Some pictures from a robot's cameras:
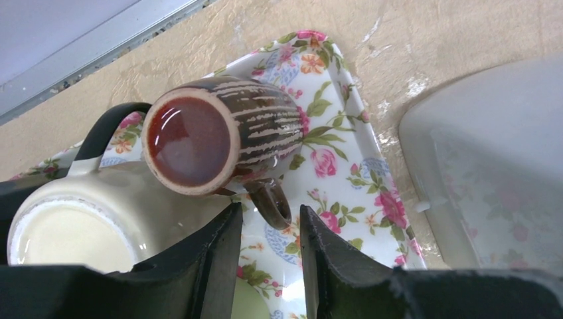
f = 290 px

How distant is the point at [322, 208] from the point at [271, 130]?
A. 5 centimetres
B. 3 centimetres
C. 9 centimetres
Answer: C.
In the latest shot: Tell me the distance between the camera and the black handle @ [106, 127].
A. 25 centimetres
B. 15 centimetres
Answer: B.
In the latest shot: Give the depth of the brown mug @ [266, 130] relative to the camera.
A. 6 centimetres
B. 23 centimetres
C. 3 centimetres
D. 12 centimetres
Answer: D.
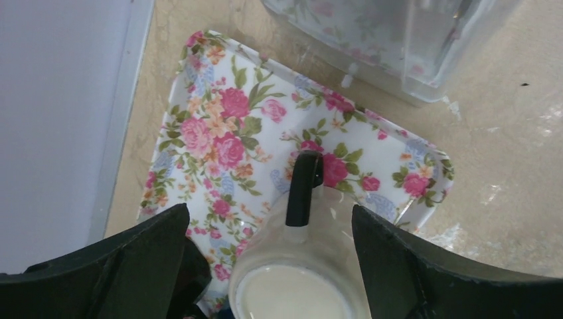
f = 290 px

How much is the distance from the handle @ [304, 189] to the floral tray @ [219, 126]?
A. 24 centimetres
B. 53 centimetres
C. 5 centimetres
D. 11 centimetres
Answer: D.
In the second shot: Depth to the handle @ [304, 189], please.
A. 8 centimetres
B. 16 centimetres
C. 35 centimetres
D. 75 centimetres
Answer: B.
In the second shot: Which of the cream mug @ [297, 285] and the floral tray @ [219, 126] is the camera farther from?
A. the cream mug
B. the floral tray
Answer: B.
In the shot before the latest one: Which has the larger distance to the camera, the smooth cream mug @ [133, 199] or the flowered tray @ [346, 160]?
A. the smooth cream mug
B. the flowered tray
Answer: B.
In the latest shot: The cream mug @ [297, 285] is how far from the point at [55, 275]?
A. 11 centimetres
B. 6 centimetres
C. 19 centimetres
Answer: A.
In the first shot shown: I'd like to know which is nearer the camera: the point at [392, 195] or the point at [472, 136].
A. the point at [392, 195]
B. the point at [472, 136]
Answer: B.
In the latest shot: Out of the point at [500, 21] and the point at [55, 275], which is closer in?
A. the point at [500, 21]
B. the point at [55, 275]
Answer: B.
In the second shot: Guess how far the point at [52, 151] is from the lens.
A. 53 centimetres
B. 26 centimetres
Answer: B.
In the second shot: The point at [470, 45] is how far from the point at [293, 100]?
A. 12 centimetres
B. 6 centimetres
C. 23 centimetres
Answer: A.
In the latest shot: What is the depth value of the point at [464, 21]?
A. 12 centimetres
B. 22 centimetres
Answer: A.
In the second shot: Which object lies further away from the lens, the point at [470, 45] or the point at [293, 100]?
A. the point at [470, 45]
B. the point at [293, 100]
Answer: B.
